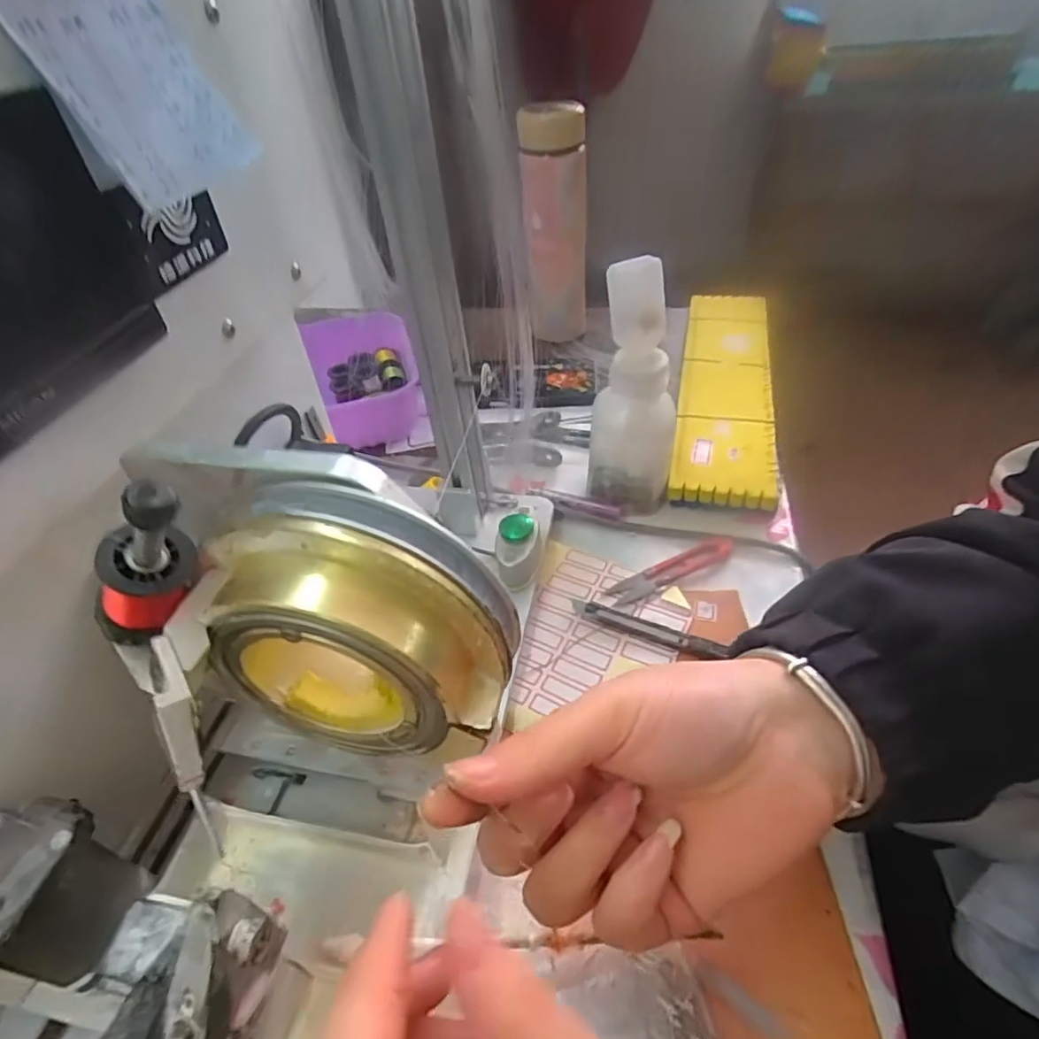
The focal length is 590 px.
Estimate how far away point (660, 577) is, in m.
0.419
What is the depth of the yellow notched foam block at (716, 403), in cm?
56.8
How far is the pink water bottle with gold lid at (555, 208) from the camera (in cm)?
62.8
